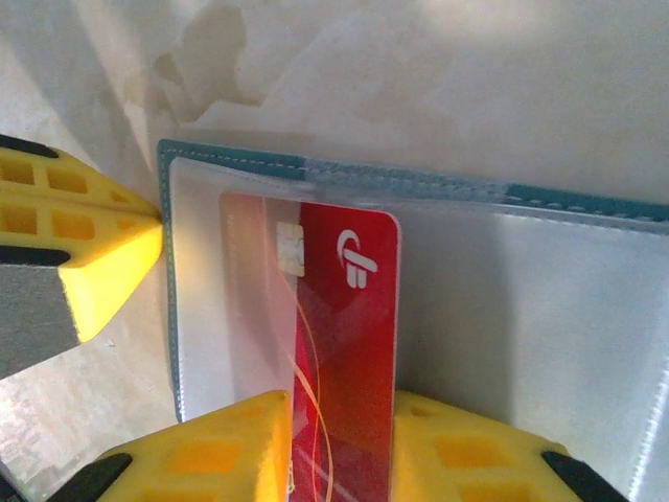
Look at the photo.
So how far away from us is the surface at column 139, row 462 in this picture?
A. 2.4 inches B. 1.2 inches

A.

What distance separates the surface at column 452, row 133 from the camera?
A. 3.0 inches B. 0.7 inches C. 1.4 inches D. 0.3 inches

A.

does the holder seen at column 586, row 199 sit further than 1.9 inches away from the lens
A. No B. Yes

B.

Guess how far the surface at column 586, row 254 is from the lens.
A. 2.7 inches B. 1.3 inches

A.

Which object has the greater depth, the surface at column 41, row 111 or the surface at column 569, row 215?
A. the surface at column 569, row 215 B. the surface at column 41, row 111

B.

